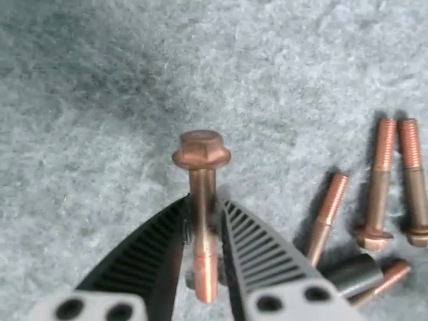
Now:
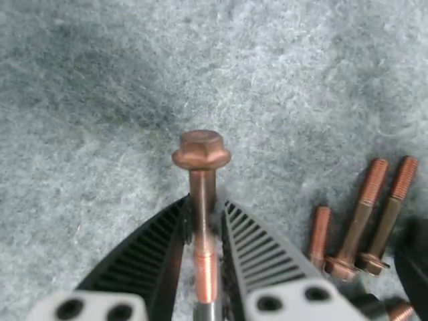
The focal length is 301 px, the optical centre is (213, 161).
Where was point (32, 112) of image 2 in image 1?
[5, 83]
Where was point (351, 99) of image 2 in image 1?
[346, 49]
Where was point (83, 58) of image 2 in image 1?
[52, 20]
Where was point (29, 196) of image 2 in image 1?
[12, 170]
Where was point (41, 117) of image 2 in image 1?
[15, 88]
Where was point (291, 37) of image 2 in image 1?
out of view
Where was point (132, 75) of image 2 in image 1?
[105, 36]
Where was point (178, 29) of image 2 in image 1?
out of view
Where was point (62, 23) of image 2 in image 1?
out of view
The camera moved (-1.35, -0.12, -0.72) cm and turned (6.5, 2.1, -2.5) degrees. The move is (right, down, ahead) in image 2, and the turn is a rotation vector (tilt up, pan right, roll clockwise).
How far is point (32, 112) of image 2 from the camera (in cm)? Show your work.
Same point in image 1: (5, 83)
Lens distortion: small
With the camera's turn undone = (5, 83) rotated by (-6.5, -2.1, 2.5) degrees = (-3, 108)
Disparity in x = -3 - 32 = -35 px
Pixels from centre = -3 - 213 = -216 px
Depth = (focal length * move right - pixels from centre * move ahead) / disparity = (301 * (-1.35) - (-216) * (-0.72)) / (-35) = (-406.35 - 155.52) / (-35) = -561.87 / (-35) = 16.1 cm
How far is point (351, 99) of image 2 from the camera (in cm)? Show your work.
Same point in image 1: (346, 49)
Lens distortion: small
With the camera's turn undone = (346, 49) rotated by (-6.5, -2.1, 2.5) degrees = (333, 93)
Disparity in x = 333 - 351 = -18 px
Pixels from centre = 333 - 213 = 120 px
Depth = (focal length * move right - pixels from centre * move ahead) / disparity = (301 * (-1.35) - 120 * (-0.72)) / (-18) = (-406.35 - (-86.4)) / (-18) = -319.95 / (-18) = 17.8 cm
